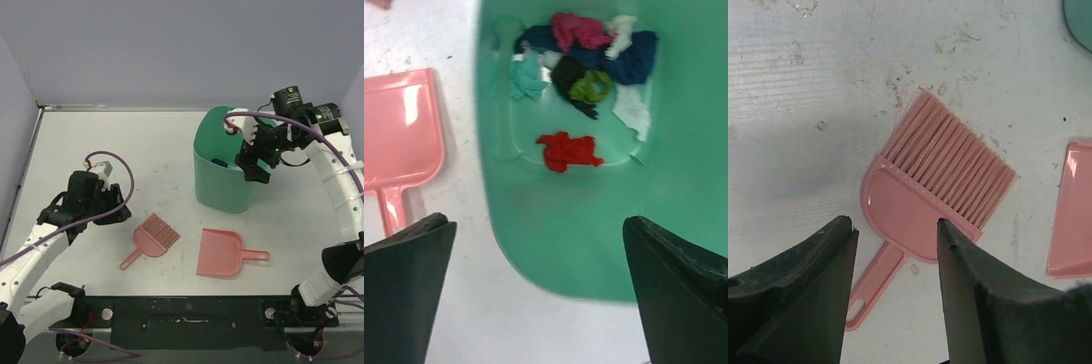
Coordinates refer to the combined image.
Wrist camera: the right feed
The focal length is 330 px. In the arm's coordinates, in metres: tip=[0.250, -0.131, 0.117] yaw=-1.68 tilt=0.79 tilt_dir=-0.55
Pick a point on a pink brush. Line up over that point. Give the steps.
Pink brush: pixel (935, 182)
Where the gripper would land: (842, 183)
Offset right in the picture ≈ 0.079 m
Offset up in the picture ≈ -0.003 m
Picture right, in the arm's axes = (cos(yaw), sin(yaw)) = (cos(-1.68), sin(-1.68)) = (-0.109, -0.994)
Picture up, in the arm's axes = (-sin(yaw), cos(yaw)) = (0.994, -0.109)
Move = offset right × picture right + offset up × picture up = 0.079 × (-0.109, -0.994) + (-0.003) × (0.994, -0.109) = (-0.012, -0.078) m
Goal = tip + move = (0.250, -0.131) + (-0.012, -0.078) = (0.238, -0.209) m
Length of the move = √((-0.012)² + (-0.078)²) = 0.079 m
Lined up to begin with (within 0.02 m)? 0.079 ≥ 0.02, so no
